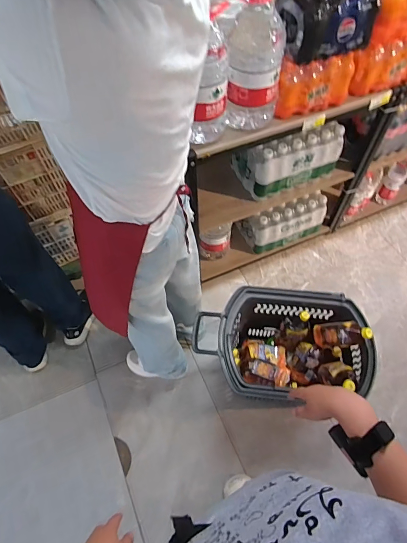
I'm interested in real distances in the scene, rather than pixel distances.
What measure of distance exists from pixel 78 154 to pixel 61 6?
0.636 ft

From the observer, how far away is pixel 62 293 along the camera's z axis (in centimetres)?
136.8

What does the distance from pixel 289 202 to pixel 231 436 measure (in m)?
1.046

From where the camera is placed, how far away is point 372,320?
1622mm

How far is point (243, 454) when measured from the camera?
1.297m

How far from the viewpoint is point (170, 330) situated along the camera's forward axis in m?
1.152

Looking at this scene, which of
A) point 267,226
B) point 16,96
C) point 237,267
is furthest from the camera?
point 237,267

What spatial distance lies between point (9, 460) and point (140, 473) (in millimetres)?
500

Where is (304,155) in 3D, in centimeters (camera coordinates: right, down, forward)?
(39.3, -45.3, 134.0)

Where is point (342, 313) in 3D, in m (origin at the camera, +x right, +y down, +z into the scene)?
(0.511, 0.154, 1.264)

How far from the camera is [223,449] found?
4.460 feet

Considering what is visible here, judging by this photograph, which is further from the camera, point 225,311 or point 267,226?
point 267,226

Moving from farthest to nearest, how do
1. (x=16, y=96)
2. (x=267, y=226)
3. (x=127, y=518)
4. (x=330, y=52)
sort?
(x=267, y=226)
(x=127, y=518)
(x=330, y=52)
(x=16, y=96)

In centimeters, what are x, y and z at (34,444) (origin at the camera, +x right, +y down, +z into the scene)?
(-64.9, 66.3, 131.6)

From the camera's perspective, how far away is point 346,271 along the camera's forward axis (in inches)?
70.59

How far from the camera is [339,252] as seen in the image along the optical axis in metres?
1.852

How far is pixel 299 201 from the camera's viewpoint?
1623 millimetres

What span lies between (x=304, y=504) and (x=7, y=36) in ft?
1.844

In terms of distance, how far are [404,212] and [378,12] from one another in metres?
1.310

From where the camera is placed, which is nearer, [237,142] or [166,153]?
[166,153]

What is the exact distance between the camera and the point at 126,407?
56.06 inches

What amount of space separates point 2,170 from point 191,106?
81.3 cm

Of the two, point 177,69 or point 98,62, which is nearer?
point 98,62
